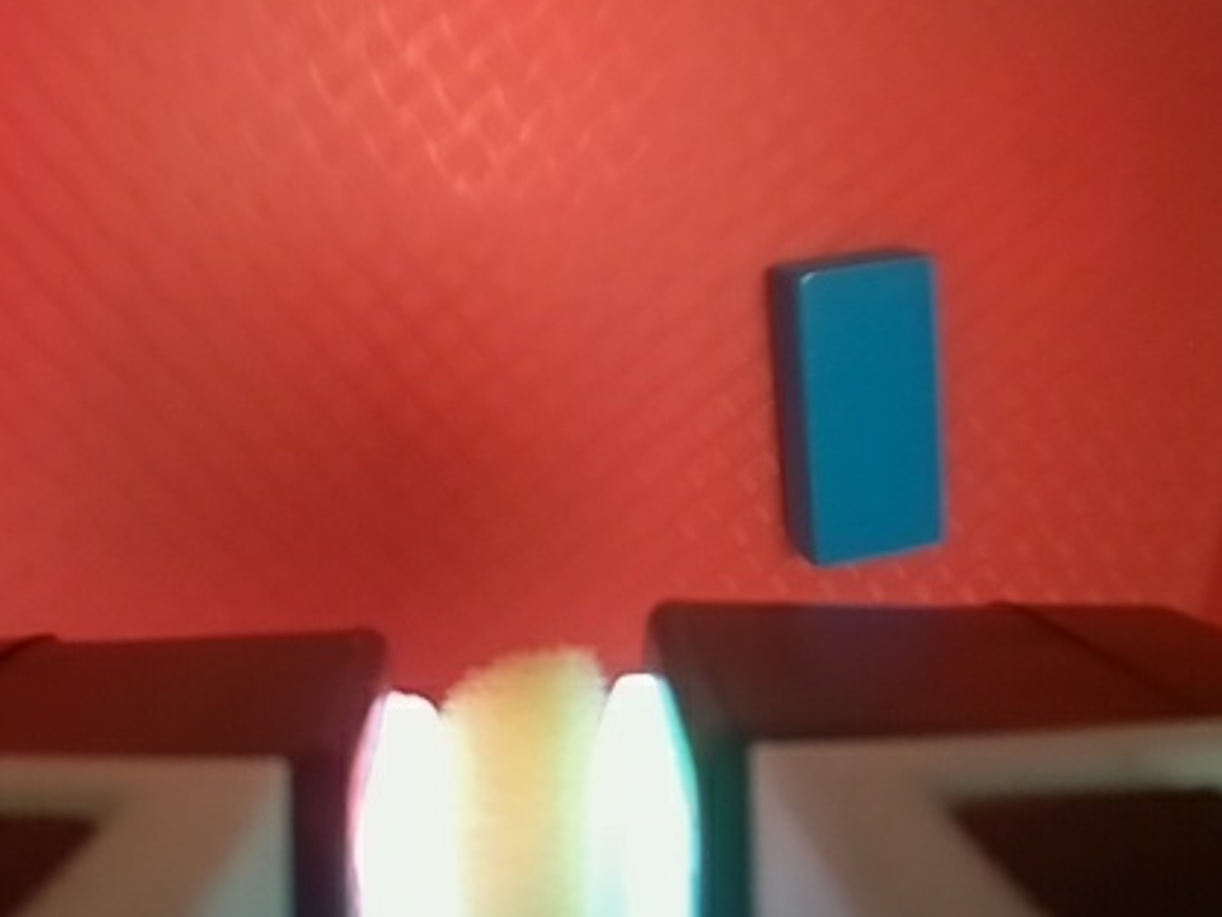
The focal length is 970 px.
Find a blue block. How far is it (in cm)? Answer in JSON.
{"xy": [857, 317], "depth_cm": 18.8}
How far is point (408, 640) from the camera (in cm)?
20.8
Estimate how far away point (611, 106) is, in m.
0.192
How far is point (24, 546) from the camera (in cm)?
19.8
